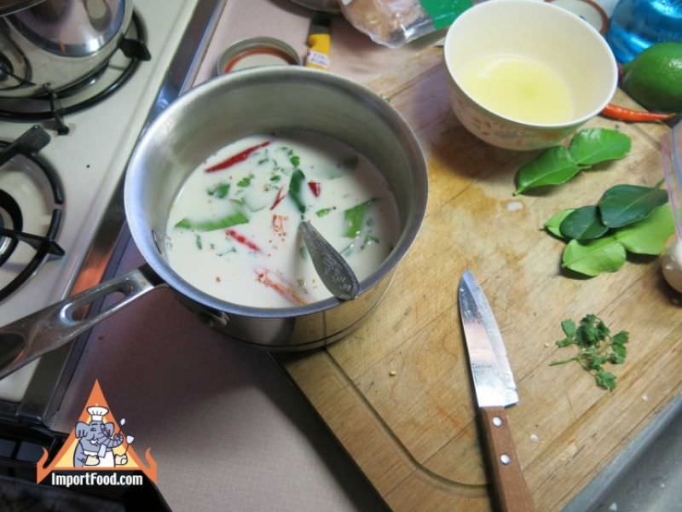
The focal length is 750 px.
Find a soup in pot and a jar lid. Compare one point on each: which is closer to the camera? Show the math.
Soup in pot: pixel (269, 215), depth ≈ 54.7 cm
Jar lid: pixel (257, 55), depth ≈ 65.2 cm
Comparison: 54.7 < 65.2
Closer to the camera: soup in pot
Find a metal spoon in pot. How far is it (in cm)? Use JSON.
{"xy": [330, 264], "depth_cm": 47.8}
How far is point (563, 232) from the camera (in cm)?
56.5
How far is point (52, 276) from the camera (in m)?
0.506
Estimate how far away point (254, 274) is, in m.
0.522
